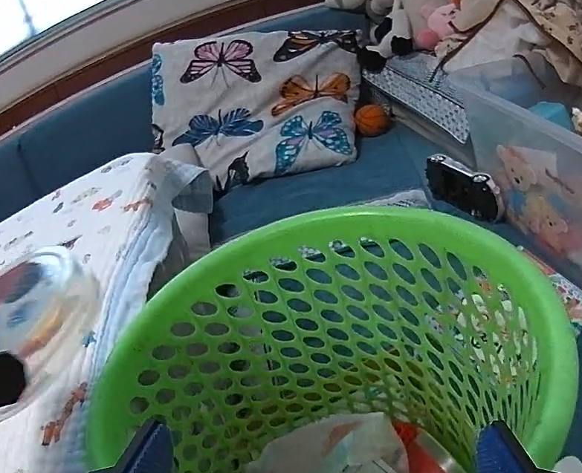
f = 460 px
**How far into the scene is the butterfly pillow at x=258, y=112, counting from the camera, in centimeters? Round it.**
120

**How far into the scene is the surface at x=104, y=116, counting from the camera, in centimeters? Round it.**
129

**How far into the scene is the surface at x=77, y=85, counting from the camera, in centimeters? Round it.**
151

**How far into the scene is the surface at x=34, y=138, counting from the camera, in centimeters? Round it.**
127

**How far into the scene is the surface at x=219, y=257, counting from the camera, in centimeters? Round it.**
34

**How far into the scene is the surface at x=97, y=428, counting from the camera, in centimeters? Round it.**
22

